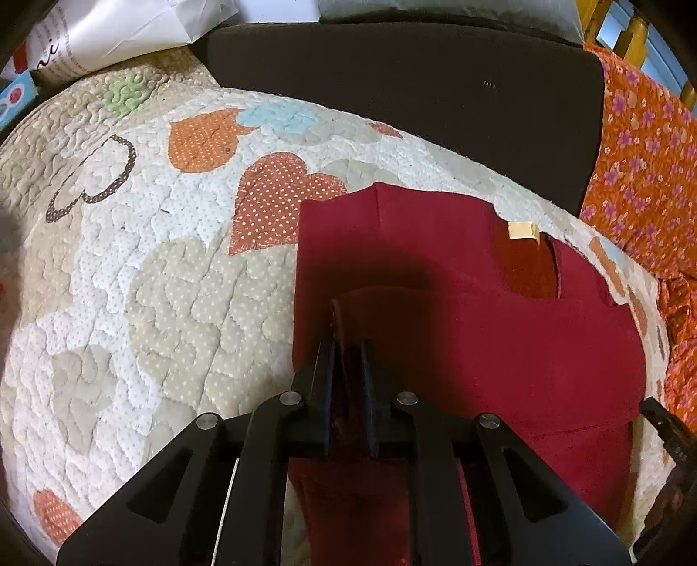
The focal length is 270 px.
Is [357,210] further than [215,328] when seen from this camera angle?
Yes

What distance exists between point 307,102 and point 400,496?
39.1 cm

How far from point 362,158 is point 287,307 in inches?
6.06

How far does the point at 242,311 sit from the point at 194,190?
105mm

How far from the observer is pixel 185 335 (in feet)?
0.425

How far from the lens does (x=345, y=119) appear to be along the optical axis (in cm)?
26.5

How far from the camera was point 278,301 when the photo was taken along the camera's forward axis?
152 mm

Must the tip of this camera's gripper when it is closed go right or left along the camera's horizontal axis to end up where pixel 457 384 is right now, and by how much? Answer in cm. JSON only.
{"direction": "right", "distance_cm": 6.4}

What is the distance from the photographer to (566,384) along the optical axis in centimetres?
14.3

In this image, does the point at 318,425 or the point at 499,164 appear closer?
the point at 318,425

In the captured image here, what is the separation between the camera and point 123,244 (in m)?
0.138

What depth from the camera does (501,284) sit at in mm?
183

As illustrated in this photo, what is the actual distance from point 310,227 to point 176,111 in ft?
0.807

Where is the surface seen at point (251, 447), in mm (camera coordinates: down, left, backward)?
(41, 24, -56)

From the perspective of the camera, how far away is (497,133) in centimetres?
27.0

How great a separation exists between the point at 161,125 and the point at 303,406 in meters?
0.302

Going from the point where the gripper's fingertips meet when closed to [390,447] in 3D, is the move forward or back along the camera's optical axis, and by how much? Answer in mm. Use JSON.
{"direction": "back", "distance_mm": 66}

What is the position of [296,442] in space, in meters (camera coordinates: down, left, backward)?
(0.043, 0.014, -0.065)

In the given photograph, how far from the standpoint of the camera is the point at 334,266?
156 mm

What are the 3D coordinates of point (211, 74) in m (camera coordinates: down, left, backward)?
(-0.318, 0.201, -0.273)

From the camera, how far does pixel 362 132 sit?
252 mm

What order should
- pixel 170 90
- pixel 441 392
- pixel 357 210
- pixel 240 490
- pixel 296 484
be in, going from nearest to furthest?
pixel 240 490 < pixel 296 484 < pixel 441 392 < pixel 357 210 < pixel 170 90

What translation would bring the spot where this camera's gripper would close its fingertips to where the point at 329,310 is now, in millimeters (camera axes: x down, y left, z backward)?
(-21, 8, -17)

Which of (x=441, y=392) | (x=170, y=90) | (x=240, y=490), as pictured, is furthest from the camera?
(x=170, y=90)

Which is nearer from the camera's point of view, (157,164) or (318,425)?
(318,425)

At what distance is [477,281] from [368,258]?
3.19 inches

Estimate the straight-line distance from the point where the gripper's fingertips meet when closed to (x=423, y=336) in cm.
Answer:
4.6
